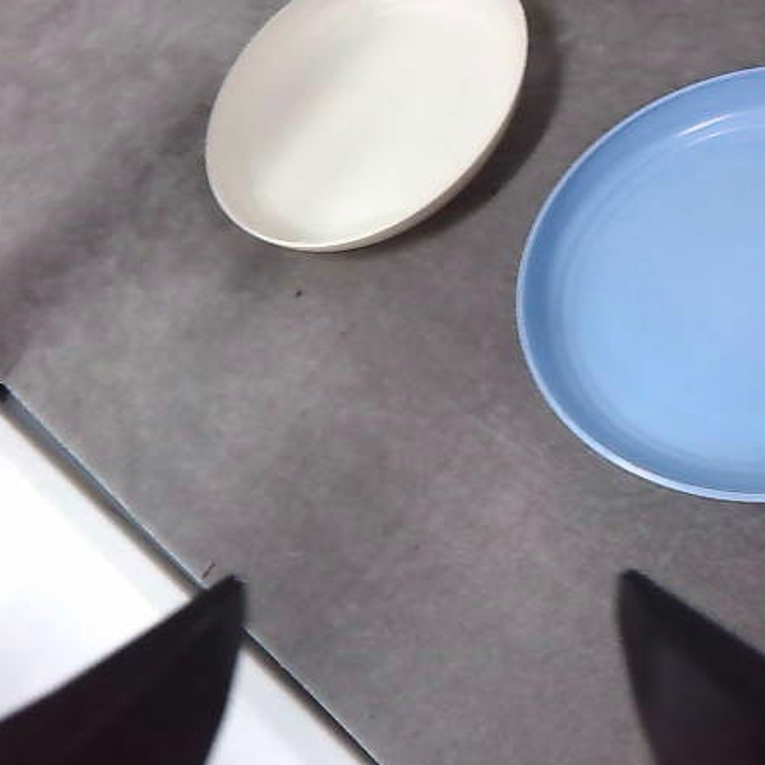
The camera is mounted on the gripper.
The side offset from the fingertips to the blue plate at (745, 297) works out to 0.137 m right.
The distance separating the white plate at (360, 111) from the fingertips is 0.400 m.
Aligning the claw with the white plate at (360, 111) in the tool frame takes 0.041 m left and 0.071 m up.
